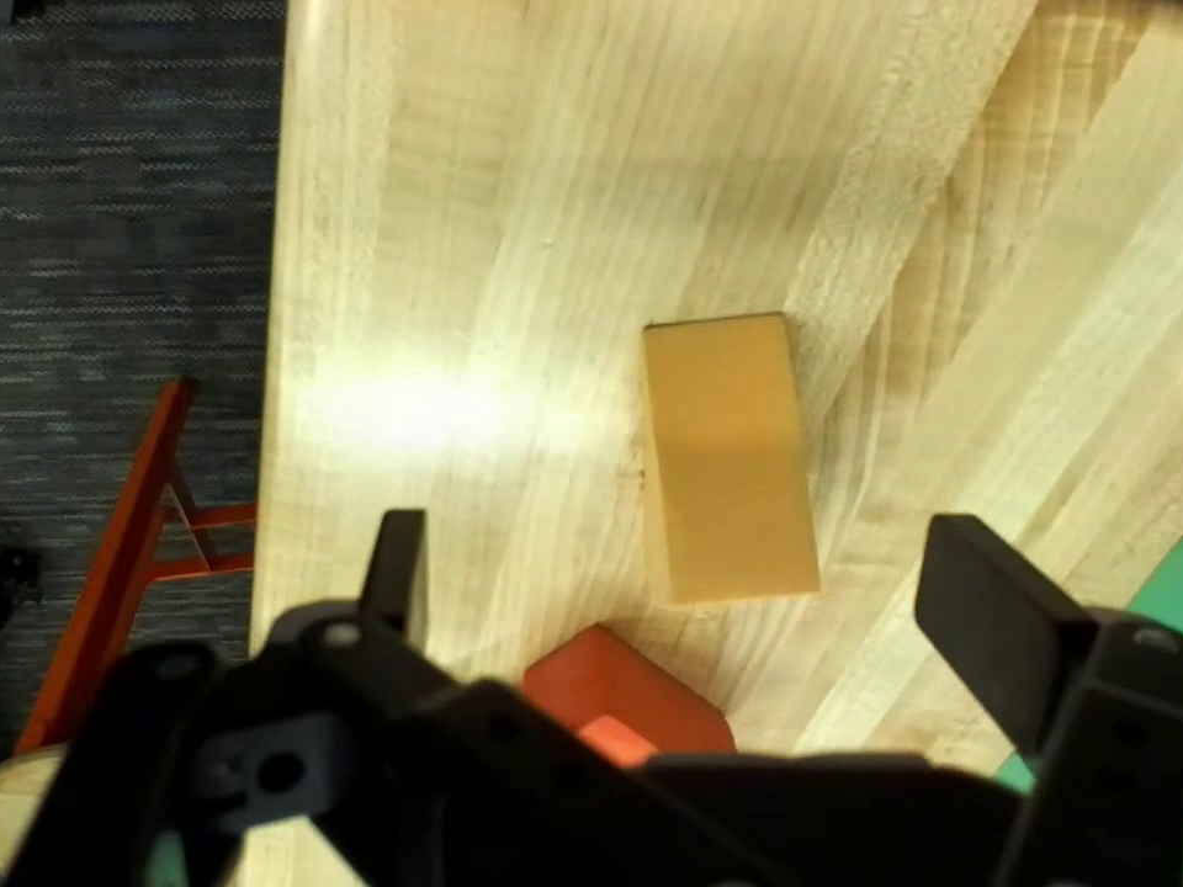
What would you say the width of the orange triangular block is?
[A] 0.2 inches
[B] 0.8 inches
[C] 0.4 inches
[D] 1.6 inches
D
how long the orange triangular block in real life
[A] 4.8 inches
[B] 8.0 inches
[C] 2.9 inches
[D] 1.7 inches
C
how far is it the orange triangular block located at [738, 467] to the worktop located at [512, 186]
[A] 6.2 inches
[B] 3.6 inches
B
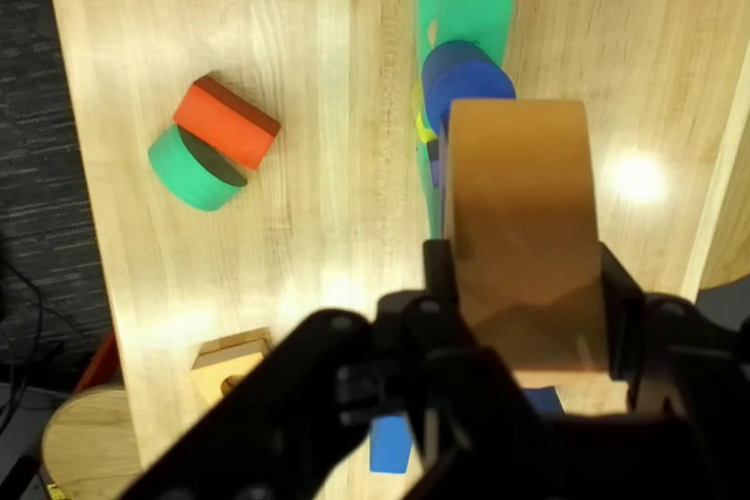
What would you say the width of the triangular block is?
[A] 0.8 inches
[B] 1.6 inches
B
